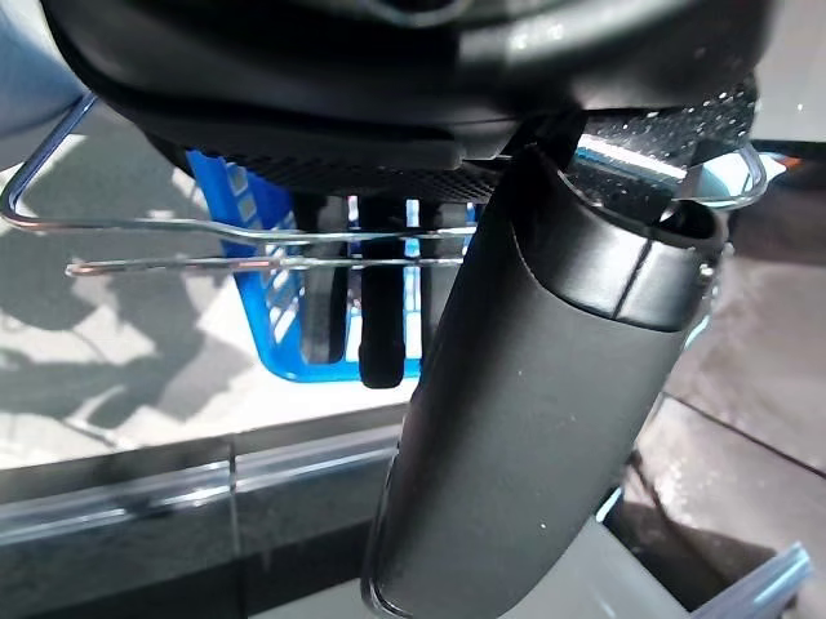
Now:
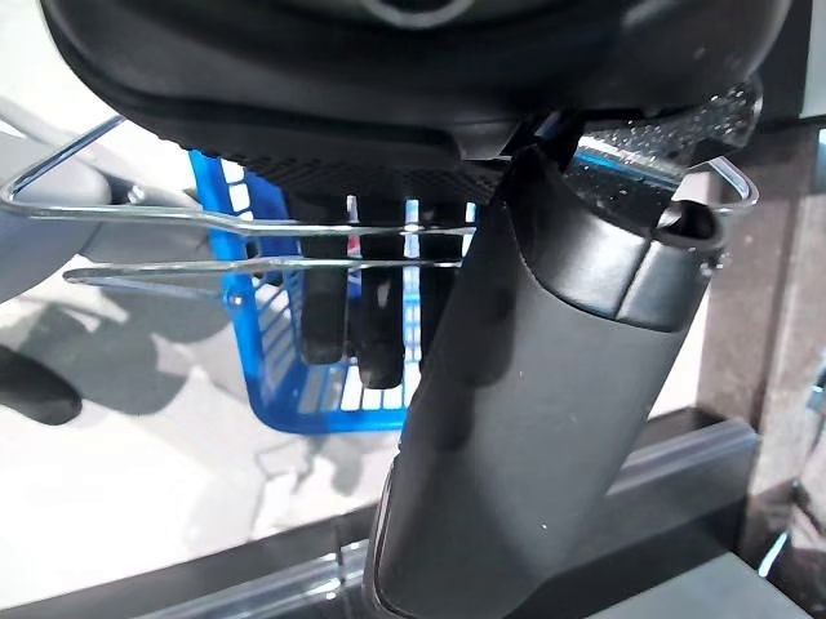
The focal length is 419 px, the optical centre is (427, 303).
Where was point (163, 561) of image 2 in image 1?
[32, 454]
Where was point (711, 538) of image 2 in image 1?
hidden
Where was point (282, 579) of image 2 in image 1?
[167, 481]
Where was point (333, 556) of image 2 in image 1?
[225, 464]
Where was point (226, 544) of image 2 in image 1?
[108, 445]
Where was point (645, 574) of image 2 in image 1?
hidden
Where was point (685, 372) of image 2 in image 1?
hidden
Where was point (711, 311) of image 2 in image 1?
hidden
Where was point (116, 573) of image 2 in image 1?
out of view
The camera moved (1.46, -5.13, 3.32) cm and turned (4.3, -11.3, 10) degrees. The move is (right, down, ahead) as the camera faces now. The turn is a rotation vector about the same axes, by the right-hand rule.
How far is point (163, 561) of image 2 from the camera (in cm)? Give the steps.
Same point in image 1: (32, 454)
Lens distortion: small
Corrected for the turn = (32, 454) rotated by (-4.3, 11.3, -10) degrees = (185, 520)
Parallax in y = 520 - 561 = -41 px
Pixels from centre = 520 - 303 = 217 px
Depth = (focal length × move down - pixels from centre × move ahead) / parallax = (419 × (-5.13) - 217 × 3.32) / (-41) = (-2149.47 - 720.44) / (-41) = -2869.91 / (-41) = 70.0 cm
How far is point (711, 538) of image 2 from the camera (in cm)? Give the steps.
Same point in image 1: hidden, so can't triangulate
Estimated depth ≈ 87.6 cm
